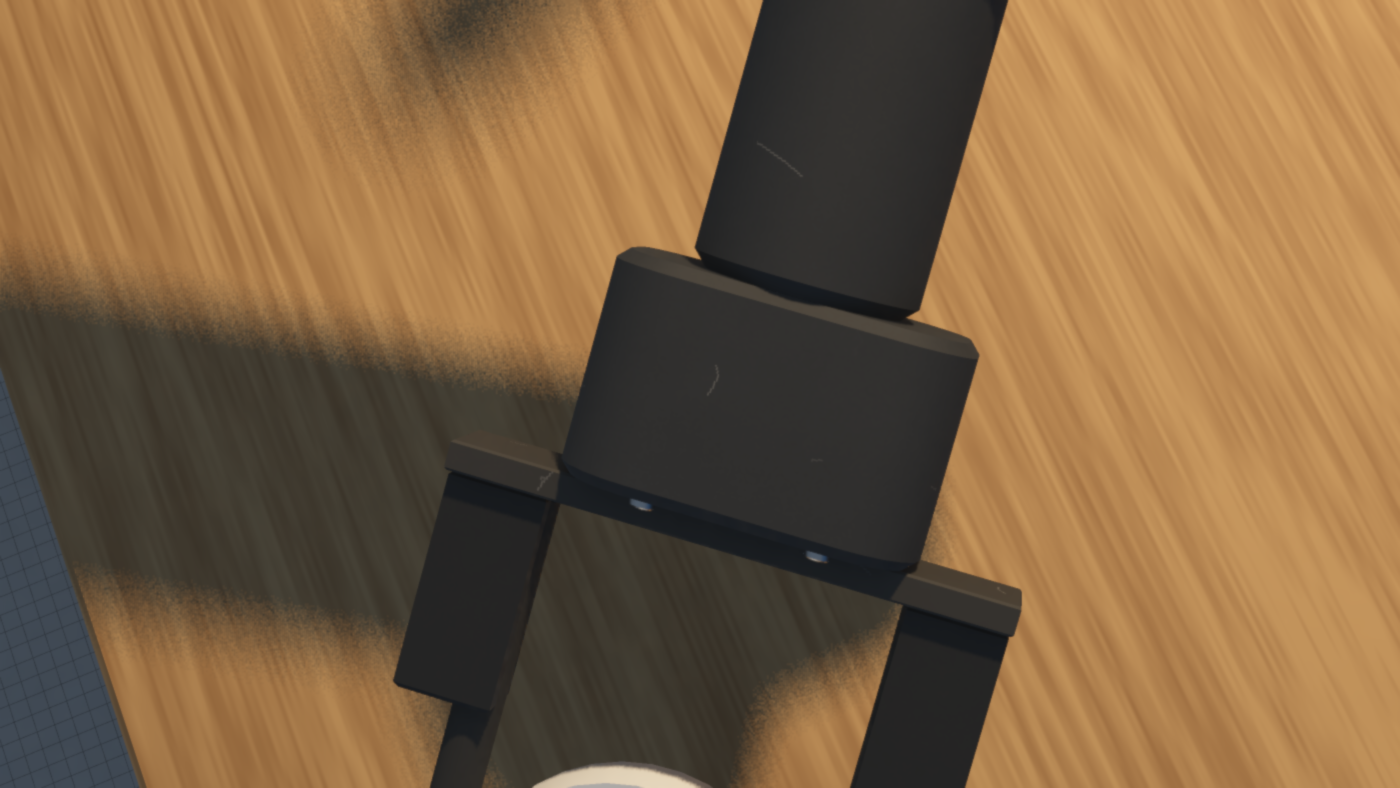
Which is the far one, the spot at pixel (674,397) or the spot at pixel (690,217)?
the spot at pixel (690,217)
i need the depth for the spot at pixel (575,342)
Give it in centimetres. Roughly is fine. Say it as you would aloud.
sixty-two centimetres
What's the z-distance of the spot at pixel (501,545) from the camera in centimetres? Roughly is fine. Say it as you would aloud.
forty-seven centimetres
Estimate the true distance between the spot at pixel (501,545) and the spot at pixel (690,217). Give it in centimetres. Roughly is fine. Say it as you would aloud.
eighteen centimetres
i need the depth for the spot at pixel (131,235)
Give it in centimetres. Roughly is fine. Say it as you would aloud.
sixty-four centimetres
